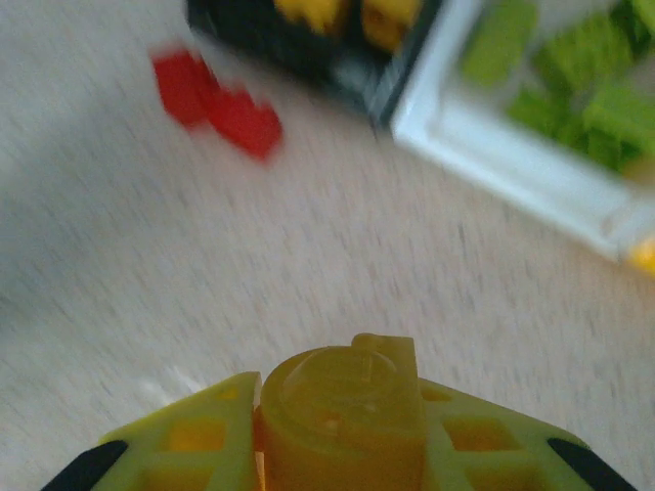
From the surface at (x=228, y=257), how far is the surface at (x=619, y=425) (cm)? Just the number. 21.9
What distance separates the surface at (x=321, y=161) from the surface at (x=108, y=322) (cm)? Just the number. 15.1
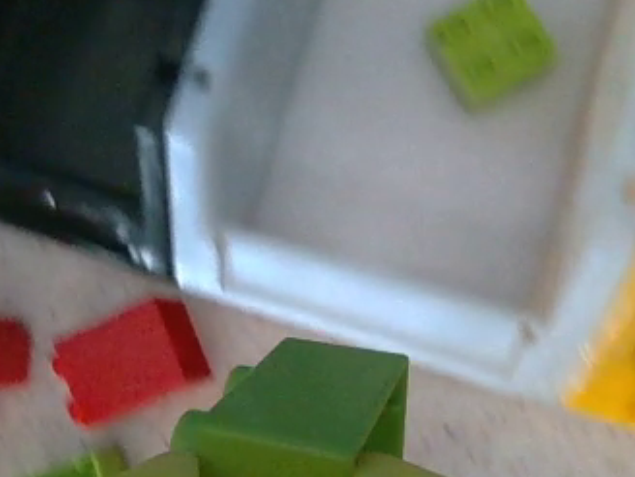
From the surface at (x=595, y=361), how far is the surface at (x=552, y=22) (cm)? Just the number. 12.3
What distance separates the surface at (x=341, y=474) from the surface at (x=603, y=381) (cm)? Just the number. 14.5
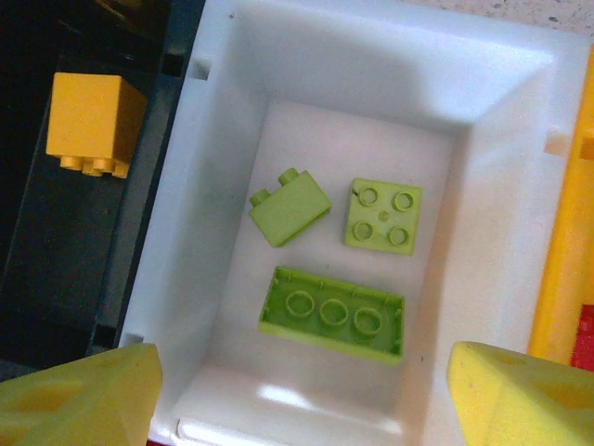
From the surface at (x=171, y=295), how far is the surface at (x=198, y=377) (cm)? Just the number. 7.2
What distance separates the surface at (x=459, y=156) from the surface at (x=267, y=346) (cm)? Just the number. 13.2
